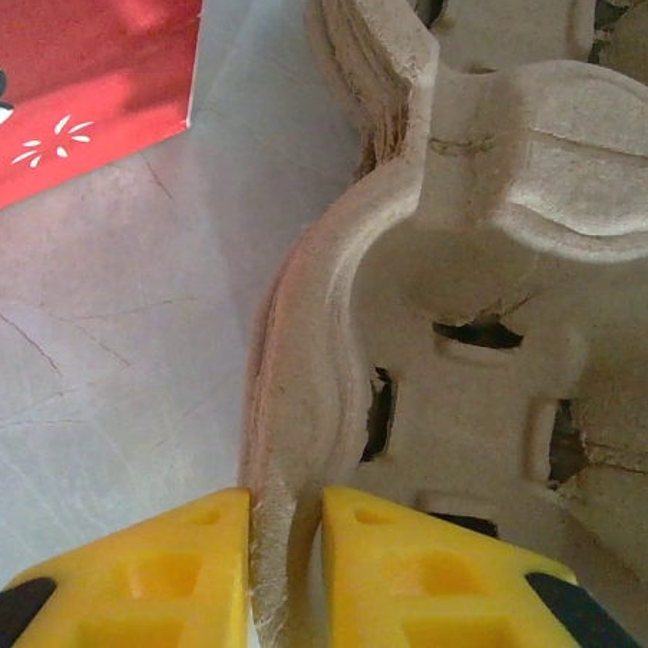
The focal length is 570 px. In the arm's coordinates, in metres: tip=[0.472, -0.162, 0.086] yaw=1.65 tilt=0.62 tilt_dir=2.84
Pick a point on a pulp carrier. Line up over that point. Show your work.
Pulp carrier: pixel (503, 248)
Spot straight below the gripper: (286, 518)
Error right in the image ~ 0.044 m
Error up in the image ~ 0.048 m
Image right, in the arm's axes = (cos(yaw), sin(yaw)) = (cos(1.65), sin(1.65)) = (-0.079, 0.997)
Image up, in the arm's axes = (-sin(yaw), cos(yaw)) = (-0.997, -0.079)
Move = error right * image right + error up * image up = 0.044 * (-0.079, 0.997) + 0.048 * (-0.997, -0.079) = (-0.051, 0.040) m
Goal = tip + move = (0.472, -0.162) + (-0.051, 0.040) = (0.421, -0.122) m
Distance to move = sqrt((-0.051)**2 + 0.040**2) = 0.065 m
Lined up already (within 0.02 m)? 0.065 >= 0.02, so no
